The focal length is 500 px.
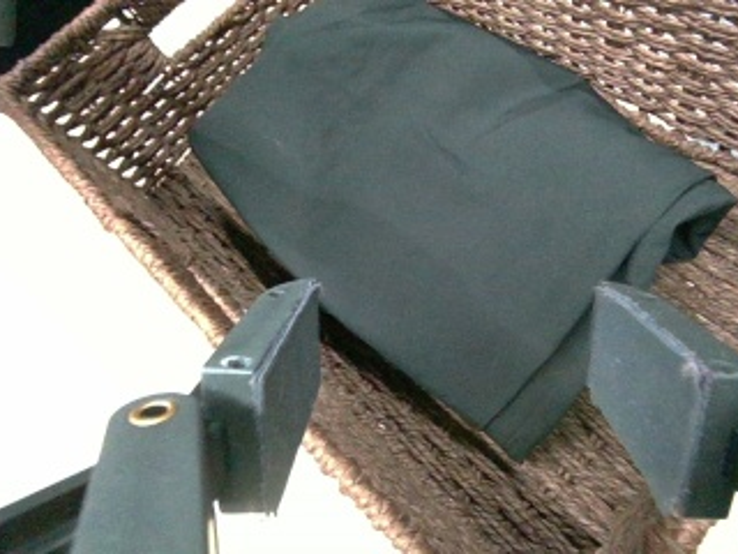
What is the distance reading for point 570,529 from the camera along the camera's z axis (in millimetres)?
219

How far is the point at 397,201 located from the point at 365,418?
0.119 m

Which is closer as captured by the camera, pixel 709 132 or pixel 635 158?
pixel 635 158

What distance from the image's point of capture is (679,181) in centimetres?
20.7

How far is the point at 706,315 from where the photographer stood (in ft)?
0.796

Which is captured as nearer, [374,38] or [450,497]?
[450,497]

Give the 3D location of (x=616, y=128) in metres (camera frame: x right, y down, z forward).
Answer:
(0.124, -0.075, 0.242)

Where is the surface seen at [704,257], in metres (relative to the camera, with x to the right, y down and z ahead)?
(0.180, -0.011, 0.255)

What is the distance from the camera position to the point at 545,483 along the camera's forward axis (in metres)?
0.231

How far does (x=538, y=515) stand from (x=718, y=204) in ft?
0.524

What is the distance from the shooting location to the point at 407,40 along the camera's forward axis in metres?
0.293

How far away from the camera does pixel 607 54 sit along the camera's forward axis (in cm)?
28.2

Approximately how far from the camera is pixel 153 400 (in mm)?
70

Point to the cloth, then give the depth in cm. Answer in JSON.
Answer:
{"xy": [448, 195], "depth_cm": 26.8}

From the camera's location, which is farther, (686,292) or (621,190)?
(686,292)

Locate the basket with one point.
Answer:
(151, 195)

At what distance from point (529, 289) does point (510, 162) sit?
76 mm

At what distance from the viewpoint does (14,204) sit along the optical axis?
44.9 centimetres

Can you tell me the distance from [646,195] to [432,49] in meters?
0.155
